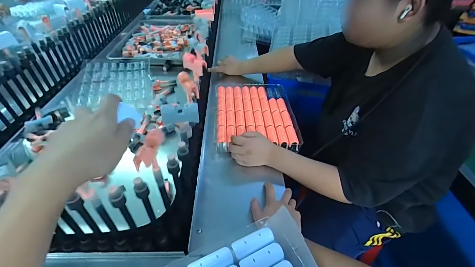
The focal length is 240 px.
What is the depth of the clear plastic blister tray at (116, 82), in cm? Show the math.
Edges: (69, 96), (153, 95)
Real size ≈ 34.5 cm
Size in pixels = √((153 - 69)² + (96 - 95)²) = 84 px
Depth = focal length × real size / size in pixels = 240 × 34.5 / 84 = 98.6 cm
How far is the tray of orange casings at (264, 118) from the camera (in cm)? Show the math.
Edges: (216, 137), (301, 137)
Real size ≈ 31.3 cm
Size in pixels = 301 - 216 = 85 px
Depth = focal length × real size / size in pixels = 240 × 31.3 / 85 = 88.4 cm
